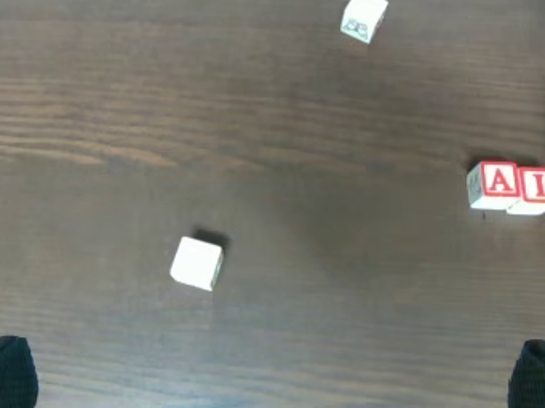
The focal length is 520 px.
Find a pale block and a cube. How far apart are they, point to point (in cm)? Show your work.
Pale block: at (202, 255), depth ~ 38.4 cm
Cube: at (493, 180), depth ~ 40.6 cm
Offset across the image ~ 23.1 cm
Depth offset = 40.6 - 38.4 = 2.2 cm
Straight-line distance = sqrt(offset across the image**2 + depth offset**2) = sqrt(23.1**2 + 2.2**2) = 23.2 cm
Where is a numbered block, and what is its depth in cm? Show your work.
Pixel: (539, 178)
Edges: (533, 167), (533, 215)
Span in pixels = 215 - 167 = 48 px
Physical span ~ 3.8 cm
Distance from the camera = focal length * physical span / span in pixels = 520 * 3.8 / 48 = 41.2 cm
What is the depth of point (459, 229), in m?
0.424
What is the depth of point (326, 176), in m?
0.438
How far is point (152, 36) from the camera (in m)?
0.485
